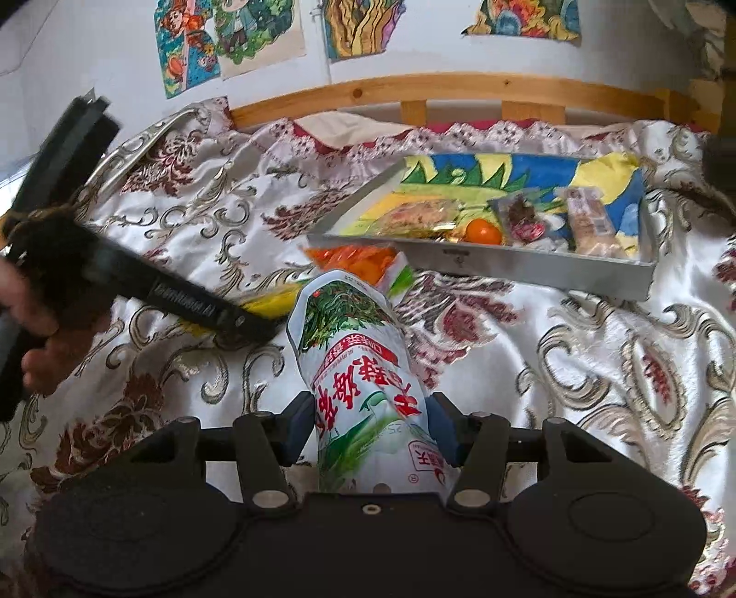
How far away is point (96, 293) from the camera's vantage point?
11.9cm

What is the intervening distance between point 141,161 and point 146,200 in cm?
11.4

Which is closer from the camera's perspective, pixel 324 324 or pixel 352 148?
pixel 324 324

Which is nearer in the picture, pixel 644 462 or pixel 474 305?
pixel 644 462

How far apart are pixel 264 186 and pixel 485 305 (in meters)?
0.464

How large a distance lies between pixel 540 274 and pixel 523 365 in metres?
0.104

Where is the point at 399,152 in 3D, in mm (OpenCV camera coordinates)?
(45, -270, 515)

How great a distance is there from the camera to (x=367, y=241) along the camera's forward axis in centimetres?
32.1

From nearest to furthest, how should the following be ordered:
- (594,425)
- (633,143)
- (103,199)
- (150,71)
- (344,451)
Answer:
(344,451)
(594,425)
(633,143)
(103,199)
(150,71)

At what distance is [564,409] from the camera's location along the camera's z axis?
166 millimetres

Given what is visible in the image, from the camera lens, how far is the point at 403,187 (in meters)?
0.486

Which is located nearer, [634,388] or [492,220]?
[634,388]

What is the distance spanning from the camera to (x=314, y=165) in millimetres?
554

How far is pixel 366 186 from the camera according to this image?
0.453 meters

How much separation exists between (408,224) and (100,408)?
12.63 inches

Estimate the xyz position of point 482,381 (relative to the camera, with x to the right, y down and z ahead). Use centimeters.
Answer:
(6.2, 3.6, 18.5)

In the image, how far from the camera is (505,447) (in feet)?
0.244

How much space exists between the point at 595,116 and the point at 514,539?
66.0 centimetres

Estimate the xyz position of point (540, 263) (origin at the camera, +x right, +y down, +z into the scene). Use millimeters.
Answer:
(128, -42, 239)

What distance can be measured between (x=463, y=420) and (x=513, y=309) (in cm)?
15.2

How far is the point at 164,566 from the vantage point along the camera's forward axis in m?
0.033

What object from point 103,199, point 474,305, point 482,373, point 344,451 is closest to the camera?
point 344,451

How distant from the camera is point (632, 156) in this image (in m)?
0.304
